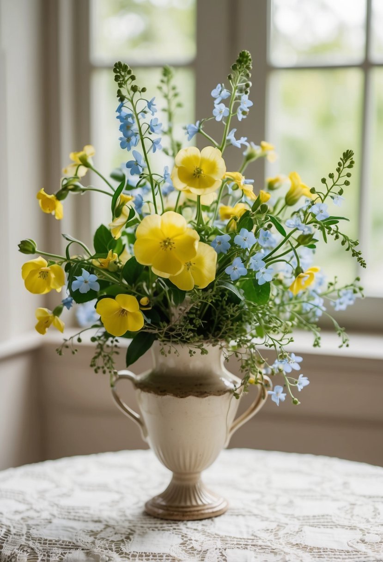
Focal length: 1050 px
how far away is the vase handle at (122, 403) from the camera in this shot
1: 183.8 cm
2: 127.7 cm
2

how far away is the white ceramic vase at (185, 424) from the camera in this shot
1: 26.7 cm
2: 56.6 cm
3: 119.8 cm
3

how far away is the vase pedestal base at (186, 501) from the camera in this shot
1: 12.1 cm
2: 57.2 cm
3: 124.1 cm
4: 26.3 cm
3

how far away is the green leaf at (117, 195) from the camera in this shot
1: 248.0 cm
2: 113.7 cm
3: 52.1 cm
2

how far away is the yellow flower at (165, 243) from the camera in this shot
1: 412.9 cm
2: 54.4 cm
3: 107.0 cm
4: 210.1 cm
3

how far away is the spot at (369, 363) from the camera in this shot
1: 267.0 cm
2: 752.5 cm
3: 159.0 cm
4: 448.2 cm
3

What distance is there between the yellow flower at (165, 243) and the vase handle at (122, 403)?
1: 129.5 cm
2: 60.9 cm
3: 28.6 cm
4: 13.4 cm
3

